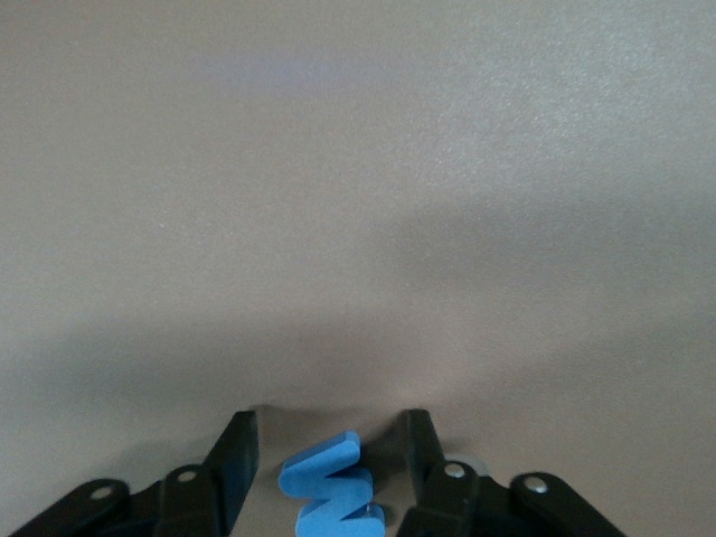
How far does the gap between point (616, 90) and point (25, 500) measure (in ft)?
0.868

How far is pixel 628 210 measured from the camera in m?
0.148

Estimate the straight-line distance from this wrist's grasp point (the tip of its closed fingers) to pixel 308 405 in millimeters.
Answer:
14

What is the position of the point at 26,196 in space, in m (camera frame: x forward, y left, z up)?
(0.156, 0.122, 0.027)

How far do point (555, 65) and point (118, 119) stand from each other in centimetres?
15.3

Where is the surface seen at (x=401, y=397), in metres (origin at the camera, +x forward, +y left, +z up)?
(0.156, -0.015, -0.046)

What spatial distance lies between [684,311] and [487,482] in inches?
3.79

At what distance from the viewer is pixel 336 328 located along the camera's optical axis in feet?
0.509

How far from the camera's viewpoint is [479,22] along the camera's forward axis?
0.144 meters

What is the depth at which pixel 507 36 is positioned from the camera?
144mm

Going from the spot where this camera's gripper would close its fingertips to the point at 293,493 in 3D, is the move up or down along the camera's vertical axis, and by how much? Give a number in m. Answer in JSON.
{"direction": "down", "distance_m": 0.022}

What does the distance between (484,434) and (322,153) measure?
11.6 centimetres

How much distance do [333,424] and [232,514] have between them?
45 millimetres

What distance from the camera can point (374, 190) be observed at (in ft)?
0.494

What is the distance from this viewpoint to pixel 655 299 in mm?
150

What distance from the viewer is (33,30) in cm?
15.1

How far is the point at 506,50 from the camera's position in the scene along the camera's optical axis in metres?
0.145

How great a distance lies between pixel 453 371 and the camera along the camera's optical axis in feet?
0.508

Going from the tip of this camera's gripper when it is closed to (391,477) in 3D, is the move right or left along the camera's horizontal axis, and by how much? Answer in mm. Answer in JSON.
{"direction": "right", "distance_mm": 22}

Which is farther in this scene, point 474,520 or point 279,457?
point 279,457

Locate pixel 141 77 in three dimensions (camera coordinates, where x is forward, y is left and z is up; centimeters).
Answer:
(15.1, 7.7, 6.8)

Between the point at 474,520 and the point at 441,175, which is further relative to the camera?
the point at 441,175

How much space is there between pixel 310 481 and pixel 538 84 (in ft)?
0.524

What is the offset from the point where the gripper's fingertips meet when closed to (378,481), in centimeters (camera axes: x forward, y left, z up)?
(-0.4, -1.8, -1.9)
